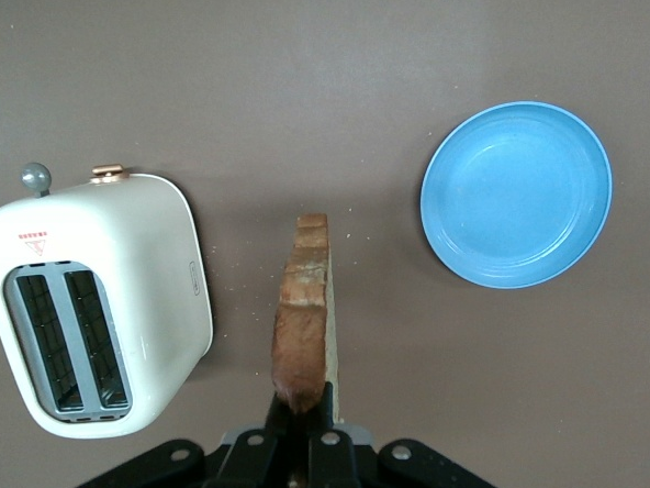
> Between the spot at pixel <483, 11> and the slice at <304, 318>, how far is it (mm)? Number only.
417
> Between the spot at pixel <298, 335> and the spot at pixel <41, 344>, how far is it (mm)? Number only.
350
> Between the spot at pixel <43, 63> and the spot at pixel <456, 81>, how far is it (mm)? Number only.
443
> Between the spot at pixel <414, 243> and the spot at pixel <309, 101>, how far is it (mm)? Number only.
196
